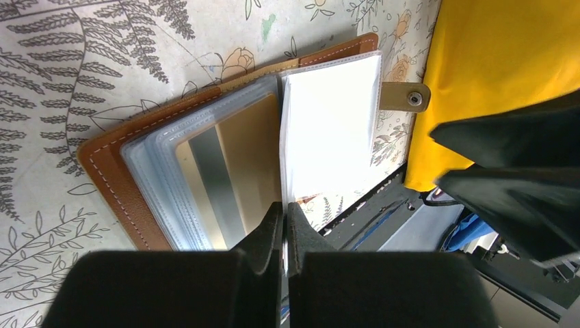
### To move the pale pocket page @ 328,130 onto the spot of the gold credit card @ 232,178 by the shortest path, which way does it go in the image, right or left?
left

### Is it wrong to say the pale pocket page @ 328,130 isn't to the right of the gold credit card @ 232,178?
yes

